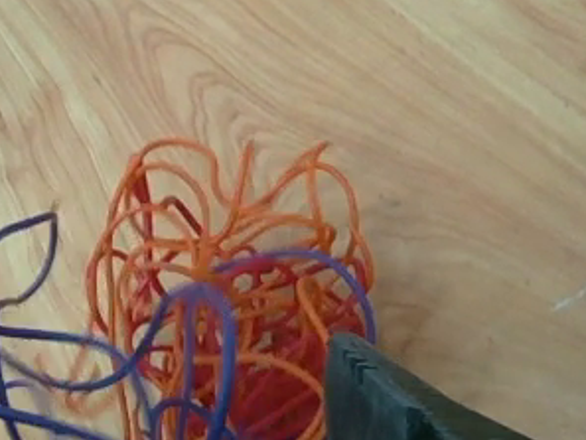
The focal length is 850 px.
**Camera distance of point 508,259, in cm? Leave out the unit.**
24.4

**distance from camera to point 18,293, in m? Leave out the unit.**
0.335

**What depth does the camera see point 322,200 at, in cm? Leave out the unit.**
28.1

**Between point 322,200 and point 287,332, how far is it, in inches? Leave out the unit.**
2.1

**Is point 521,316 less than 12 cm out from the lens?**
no

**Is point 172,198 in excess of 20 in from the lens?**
no

